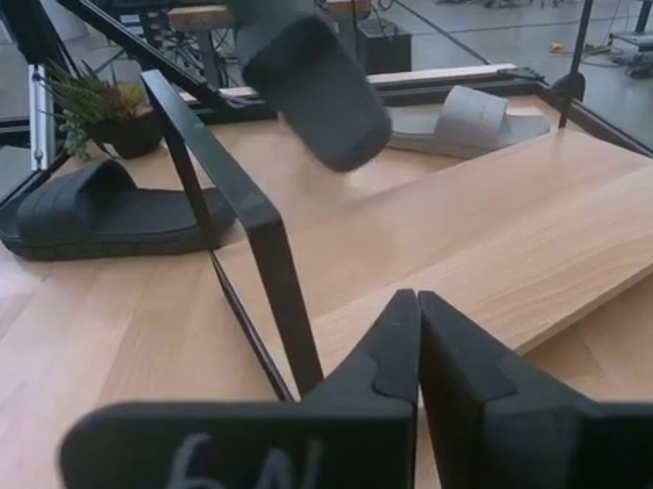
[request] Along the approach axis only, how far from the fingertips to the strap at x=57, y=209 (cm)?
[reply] 28.2cm.
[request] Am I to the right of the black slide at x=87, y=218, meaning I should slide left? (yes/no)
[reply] Yes.
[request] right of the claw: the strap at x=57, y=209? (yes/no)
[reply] No.
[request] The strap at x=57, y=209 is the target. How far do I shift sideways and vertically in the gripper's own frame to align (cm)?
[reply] Left by 29.5cm; down by 5.4cm.
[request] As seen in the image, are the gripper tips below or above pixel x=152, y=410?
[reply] Above.
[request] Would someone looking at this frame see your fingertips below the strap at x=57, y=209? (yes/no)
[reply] Yes.
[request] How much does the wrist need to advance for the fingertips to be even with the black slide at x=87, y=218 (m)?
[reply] 0.284m.
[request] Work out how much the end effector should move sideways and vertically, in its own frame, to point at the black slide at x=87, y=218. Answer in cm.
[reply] Left by 27.2cm; down by 6.3cm.
